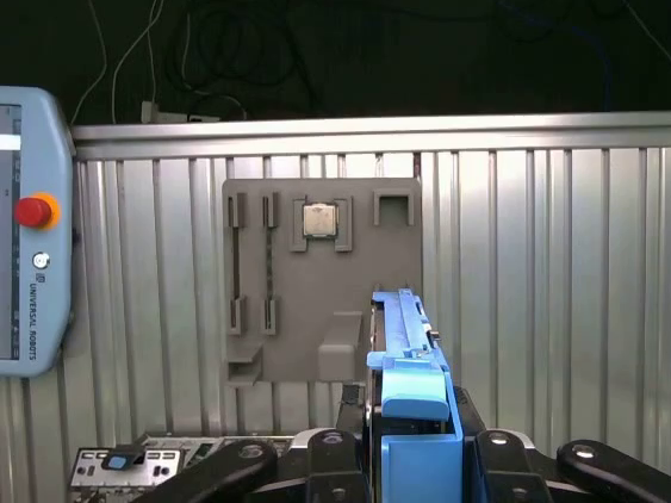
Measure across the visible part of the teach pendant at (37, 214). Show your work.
True size ≈ 29.2 cm
Opposite edges: (37, 88), (37, 374)
Size in pixels = 374 - 88 = 286 px
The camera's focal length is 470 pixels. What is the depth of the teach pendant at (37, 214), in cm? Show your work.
Distance from the camera = focal length * true size / size in pixels = 470 * 29.2 / 286 = 48.0 cm
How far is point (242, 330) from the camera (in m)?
0.49
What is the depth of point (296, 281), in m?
0.50
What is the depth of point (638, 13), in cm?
130.6
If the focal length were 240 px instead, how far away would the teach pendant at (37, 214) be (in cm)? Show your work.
Distance from the camera = focal length * true size / size in pixels = 240 * 29.2 / 286 = 24.5 cm
